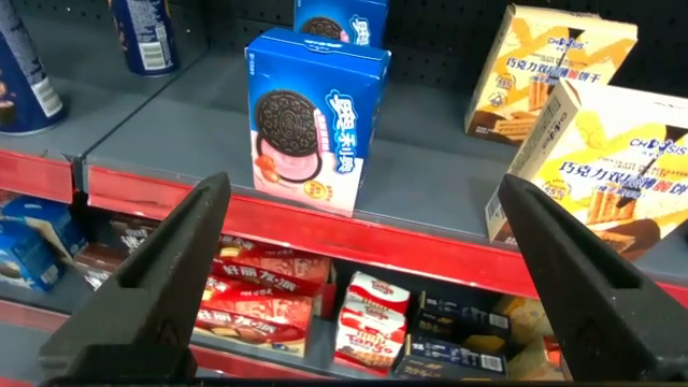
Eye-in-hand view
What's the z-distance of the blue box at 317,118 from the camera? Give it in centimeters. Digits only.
26.8
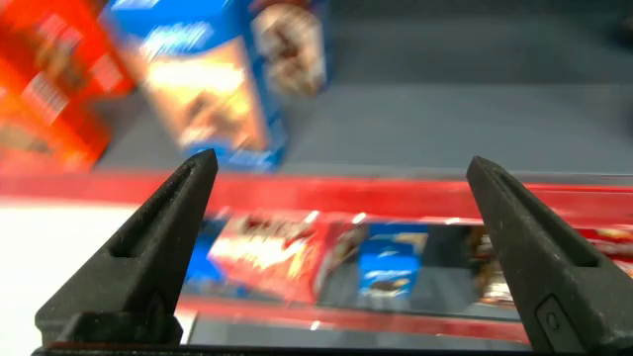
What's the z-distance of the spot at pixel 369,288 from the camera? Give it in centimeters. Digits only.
57.8
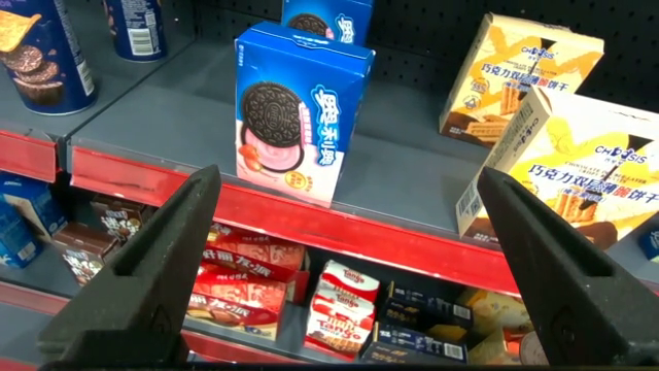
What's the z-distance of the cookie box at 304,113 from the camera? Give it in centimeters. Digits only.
26.7
